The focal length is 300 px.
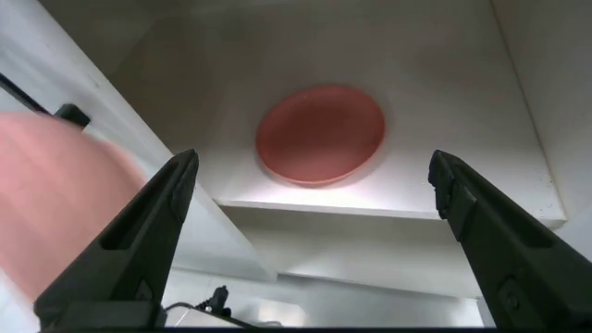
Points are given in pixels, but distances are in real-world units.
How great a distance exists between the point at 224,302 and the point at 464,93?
0.622 m

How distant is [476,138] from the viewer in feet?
1.062

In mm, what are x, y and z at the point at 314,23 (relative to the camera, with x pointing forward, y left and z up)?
(515, -31, 250)

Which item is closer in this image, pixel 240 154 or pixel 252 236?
pixel 240 154

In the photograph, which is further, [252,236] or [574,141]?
[252,236]

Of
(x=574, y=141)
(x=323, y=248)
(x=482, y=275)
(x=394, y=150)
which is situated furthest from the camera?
(x=323, y=248)

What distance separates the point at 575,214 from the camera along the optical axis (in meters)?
0.253

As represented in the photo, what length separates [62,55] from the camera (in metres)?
0.201

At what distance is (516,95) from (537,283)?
0.352 meters

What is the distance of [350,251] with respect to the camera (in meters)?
0.563

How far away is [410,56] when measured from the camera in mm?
414

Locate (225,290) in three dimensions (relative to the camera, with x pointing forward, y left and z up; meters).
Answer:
(0.691, 0.160, -0.276)

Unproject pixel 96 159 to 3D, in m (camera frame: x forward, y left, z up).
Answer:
(0.151, 0.100, 0.005)

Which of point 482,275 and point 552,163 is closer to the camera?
point 482,275

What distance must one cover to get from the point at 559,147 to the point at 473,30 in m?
0.220

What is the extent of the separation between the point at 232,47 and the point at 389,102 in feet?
1.004

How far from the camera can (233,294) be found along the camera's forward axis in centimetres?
69.5

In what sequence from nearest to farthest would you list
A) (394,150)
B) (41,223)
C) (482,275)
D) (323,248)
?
1. (482,275)
2. (41,223)
3. (394,150)
4. (323,248)

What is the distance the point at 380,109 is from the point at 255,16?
35.0cm

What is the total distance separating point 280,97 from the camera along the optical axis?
17.21 inches

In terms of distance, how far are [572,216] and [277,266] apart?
44.9 cm

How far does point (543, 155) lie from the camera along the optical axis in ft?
0.973

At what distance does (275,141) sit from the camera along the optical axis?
1.230 feet
